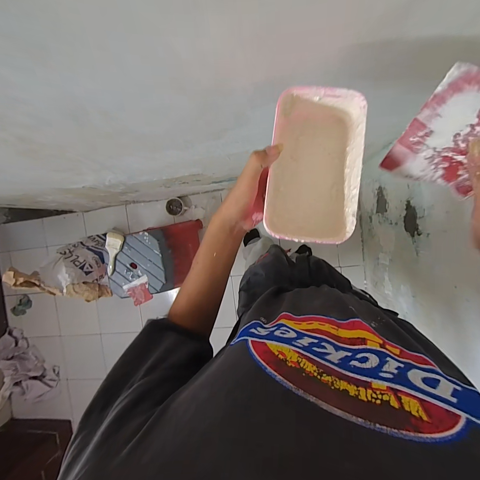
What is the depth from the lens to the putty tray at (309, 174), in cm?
33.6
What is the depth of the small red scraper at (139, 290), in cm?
106.2
